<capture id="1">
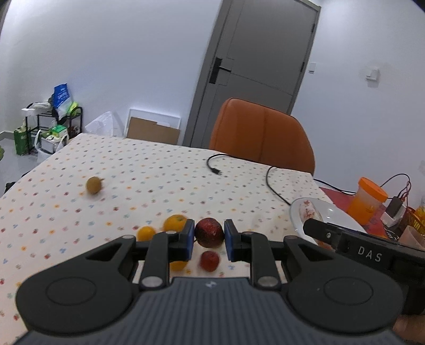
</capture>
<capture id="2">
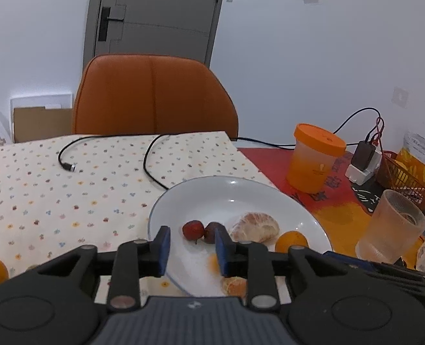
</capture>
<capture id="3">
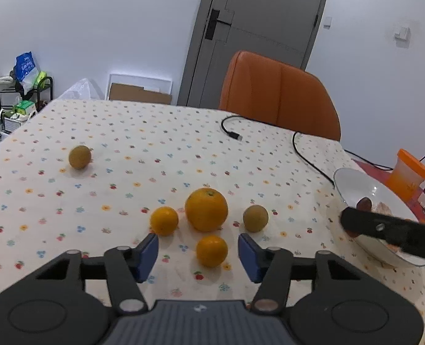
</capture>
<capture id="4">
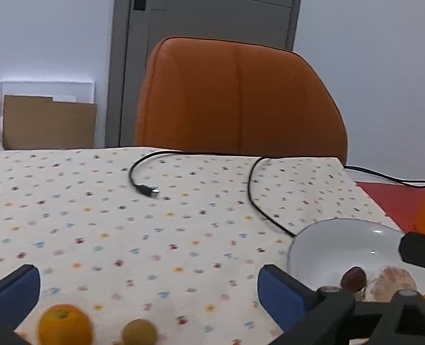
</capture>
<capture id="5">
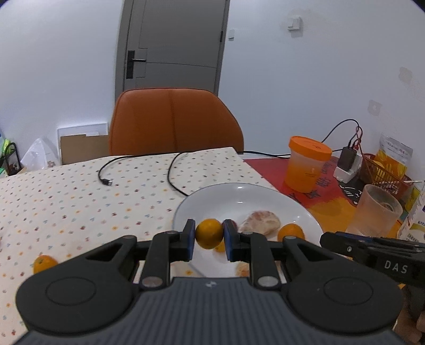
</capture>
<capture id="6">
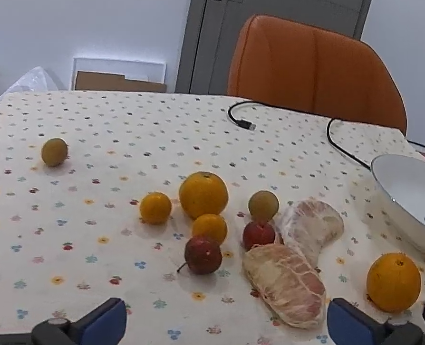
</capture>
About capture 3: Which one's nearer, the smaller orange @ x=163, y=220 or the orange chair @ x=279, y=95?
The smaller orange
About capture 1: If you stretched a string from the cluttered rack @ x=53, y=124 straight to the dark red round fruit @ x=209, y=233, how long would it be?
190.2 cm
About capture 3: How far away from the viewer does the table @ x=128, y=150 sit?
28.2 cm
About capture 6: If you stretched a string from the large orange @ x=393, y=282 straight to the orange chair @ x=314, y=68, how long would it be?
61.7 cm
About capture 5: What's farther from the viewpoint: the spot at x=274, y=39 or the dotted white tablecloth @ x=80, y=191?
The spot at x=274, y=39
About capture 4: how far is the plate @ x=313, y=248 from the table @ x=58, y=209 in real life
26.1 cm
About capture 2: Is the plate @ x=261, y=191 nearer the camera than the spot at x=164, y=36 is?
Yep
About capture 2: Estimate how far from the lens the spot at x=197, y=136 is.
52.1 cm
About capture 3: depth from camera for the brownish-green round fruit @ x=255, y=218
21.2 cm
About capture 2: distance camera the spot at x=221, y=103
68.2 cm
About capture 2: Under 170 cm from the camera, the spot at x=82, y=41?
Yep
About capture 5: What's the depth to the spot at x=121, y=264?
6.8 cm
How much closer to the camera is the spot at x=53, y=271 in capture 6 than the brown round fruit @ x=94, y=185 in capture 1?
5.9 cm
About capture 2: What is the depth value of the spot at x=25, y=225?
21.6 cm
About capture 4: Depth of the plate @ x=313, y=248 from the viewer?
32.7 cm
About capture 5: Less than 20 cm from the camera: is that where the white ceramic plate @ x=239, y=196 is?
Nope
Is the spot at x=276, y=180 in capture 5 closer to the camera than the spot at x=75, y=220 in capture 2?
Nope
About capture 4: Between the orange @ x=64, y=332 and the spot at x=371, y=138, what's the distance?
125.0 cm
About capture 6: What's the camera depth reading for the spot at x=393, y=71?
140.8 cm
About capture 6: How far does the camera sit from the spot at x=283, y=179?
36.0 cm
